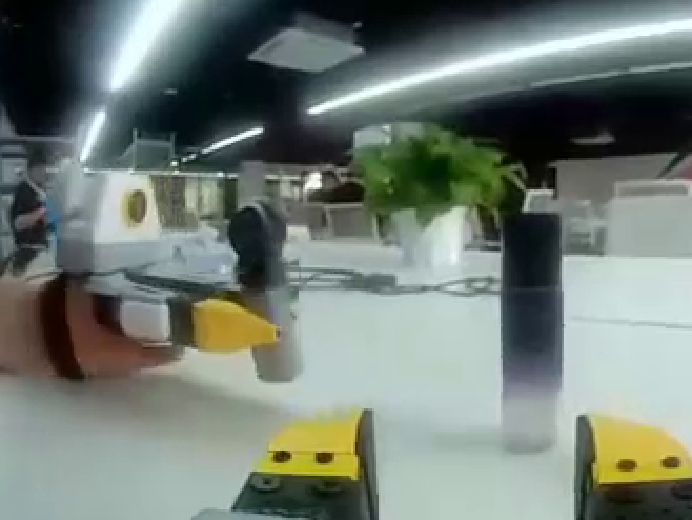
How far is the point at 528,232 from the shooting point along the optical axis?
190mm

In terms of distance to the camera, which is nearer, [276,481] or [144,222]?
[276,481]

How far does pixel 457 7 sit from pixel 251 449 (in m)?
3.95

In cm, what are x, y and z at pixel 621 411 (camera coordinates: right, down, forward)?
(15.4, 9.6, 21.8)

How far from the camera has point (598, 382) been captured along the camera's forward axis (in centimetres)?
27.0

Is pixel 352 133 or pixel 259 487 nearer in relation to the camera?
pixel 259 487

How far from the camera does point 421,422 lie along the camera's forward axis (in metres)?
0.25

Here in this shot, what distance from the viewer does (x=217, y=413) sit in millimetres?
268

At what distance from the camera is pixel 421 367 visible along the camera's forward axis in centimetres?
34.9

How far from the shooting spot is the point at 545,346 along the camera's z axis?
19.0 centimetres

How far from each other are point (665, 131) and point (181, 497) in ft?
17.80

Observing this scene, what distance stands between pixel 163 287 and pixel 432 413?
0.617ft

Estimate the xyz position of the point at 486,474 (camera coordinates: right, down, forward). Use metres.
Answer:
(0.057, 0.101, 0.184)

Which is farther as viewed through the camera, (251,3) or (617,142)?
(617,142)

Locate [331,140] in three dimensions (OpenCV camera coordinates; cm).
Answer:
(-22.0, -146.8, 547.0)

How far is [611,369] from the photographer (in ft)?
0.94

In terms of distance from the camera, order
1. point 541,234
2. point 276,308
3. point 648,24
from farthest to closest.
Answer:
1. point 648,24
2. point 276,308
3. point 541,234

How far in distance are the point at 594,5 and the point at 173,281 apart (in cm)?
393.8

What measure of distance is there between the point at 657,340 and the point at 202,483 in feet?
1.24

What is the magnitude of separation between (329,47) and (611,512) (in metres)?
4.65

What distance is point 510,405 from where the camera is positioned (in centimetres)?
20.6

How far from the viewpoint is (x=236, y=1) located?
3.42m

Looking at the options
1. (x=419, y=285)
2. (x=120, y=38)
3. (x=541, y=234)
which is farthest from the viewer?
(x=120, y=38)
